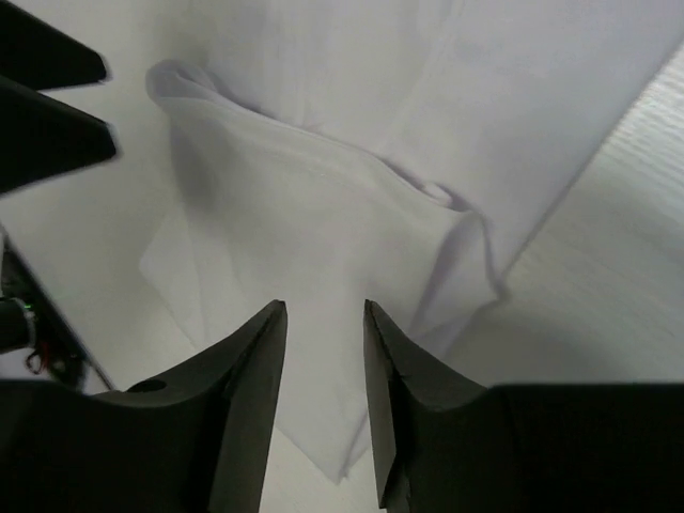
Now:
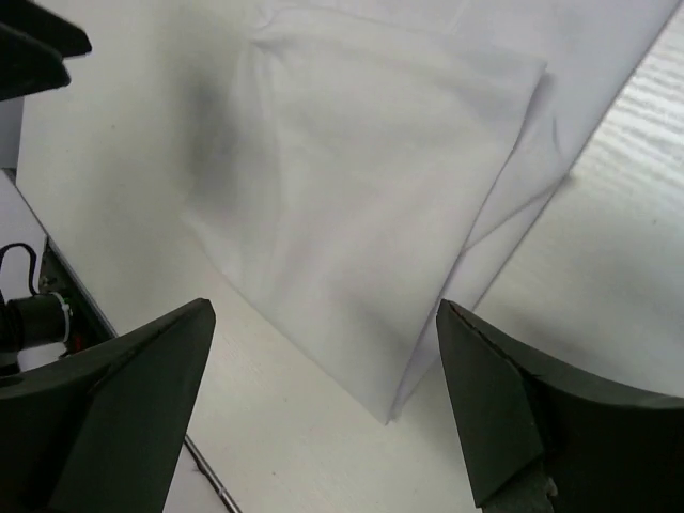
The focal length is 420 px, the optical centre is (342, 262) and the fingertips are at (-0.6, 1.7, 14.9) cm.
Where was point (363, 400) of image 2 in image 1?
[315, 460]
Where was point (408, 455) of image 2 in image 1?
[358, 511]
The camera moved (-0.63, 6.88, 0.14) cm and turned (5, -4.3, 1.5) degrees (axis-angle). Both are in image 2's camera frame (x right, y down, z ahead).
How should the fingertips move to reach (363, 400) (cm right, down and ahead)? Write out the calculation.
In image 1: (315, 460)
Lens distortion: small
With the camera's turn undone = (315, 460) rotated by (-5, 4.3, -1.5) degrees = (352, 507)
Disparity in y = 507 − 400 = 107 px
Pixels from centre = 507 − 262 = 245 px
Depth = (focal length × move down − pixels from centre × move ahead) / disparity = (420 × 6.88 − 245 × 0.14) / 107 = (2889.6 − 34.3) / 107 = 2855.3 / 107 = 26.7 cm
Right of the camera = (x − centre x) × depth / focal length = (363 − 342) × 26.7 / 420 = 1.3 cm
Down from the camera = (y − centre y) × depth / focal length = (400 − 262) × 26.7 / 420 = 8.8 cm
From the fingertips = (right, down, depth) − fingertips = (1.3, 8.8, 26.7) − (-0.6, 1.7, 14.9) = (1.9, 7.1, 11.8) cm
Between the fingers? no
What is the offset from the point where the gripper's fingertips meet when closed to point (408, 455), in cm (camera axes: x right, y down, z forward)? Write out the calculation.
In image 1: (358, 511)
Lens distortion: small
With the camera's turn undone = (358, 511) rotated by (-5, 4.3, -1.5) degrees = (399, 564)
Disparity in y = 564 − 455 = 109 px
Pixels from centre = 564 − 262 = 302 px
Depth = (focal length × move down − pixels from centre × move ahead) / disparity = (420 × 6.88 − 302 × 0.14) / 109 = (2889.6 − 42.28) / 109 = 2847.32 / 109 = 26.1 cm
Right of the camera = (x − centre x) × depth / focal length = (408 − 342) × 26.1 / 420 = 4.1 cm
Down from the camera = (y − centre y) × depth / focal length = (455 − 262) × 26.1 / 420 = 12.0 cm
From the fingertips = (right, down, depth) − fingertips = (4.1, 12.0, 26.1) − (-0.6, 1.7, 14.9) = (4.7, 10.3, 11.2) cm
Between the fingers? no
